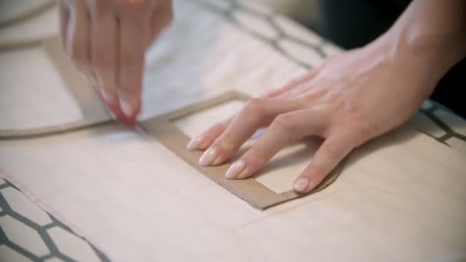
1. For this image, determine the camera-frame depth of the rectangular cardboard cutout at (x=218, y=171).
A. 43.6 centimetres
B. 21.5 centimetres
A.
